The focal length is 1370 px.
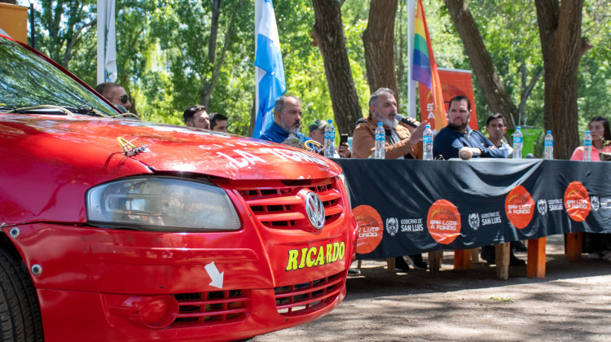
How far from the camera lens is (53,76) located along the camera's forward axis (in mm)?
8039

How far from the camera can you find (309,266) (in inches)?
239

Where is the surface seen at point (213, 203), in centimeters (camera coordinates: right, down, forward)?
(-36, 13, 535)

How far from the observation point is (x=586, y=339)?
929 centimetres

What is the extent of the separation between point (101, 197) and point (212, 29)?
64374 millimetres

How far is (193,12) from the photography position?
69.8m

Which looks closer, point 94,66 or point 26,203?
point 26,203

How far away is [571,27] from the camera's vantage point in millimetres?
26359

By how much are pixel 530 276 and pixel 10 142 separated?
31.6ft

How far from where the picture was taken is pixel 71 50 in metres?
62.9

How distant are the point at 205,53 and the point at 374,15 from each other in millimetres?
48534

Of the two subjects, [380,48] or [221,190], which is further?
[380,48]

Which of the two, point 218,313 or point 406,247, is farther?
point 406,247

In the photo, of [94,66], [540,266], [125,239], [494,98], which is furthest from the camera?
[94,66]

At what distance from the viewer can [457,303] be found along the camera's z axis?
11461 millimetres

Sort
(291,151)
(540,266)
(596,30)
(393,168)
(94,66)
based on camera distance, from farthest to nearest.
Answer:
1. (94,66)
2. (596,30)
3. (540,266)
4. (393,168)
5. (291,151)

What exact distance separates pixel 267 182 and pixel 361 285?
24.3ft

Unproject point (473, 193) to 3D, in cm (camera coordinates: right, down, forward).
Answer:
(157, 21, 1282)

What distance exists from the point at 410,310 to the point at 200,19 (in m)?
61.7

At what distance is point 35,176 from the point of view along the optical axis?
16.8 feet

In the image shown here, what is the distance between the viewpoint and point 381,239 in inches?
455

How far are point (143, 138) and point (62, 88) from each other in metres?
2.15

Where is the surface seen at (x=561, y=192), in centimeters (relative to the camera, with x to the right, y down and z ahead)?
(273, 23, 1466)
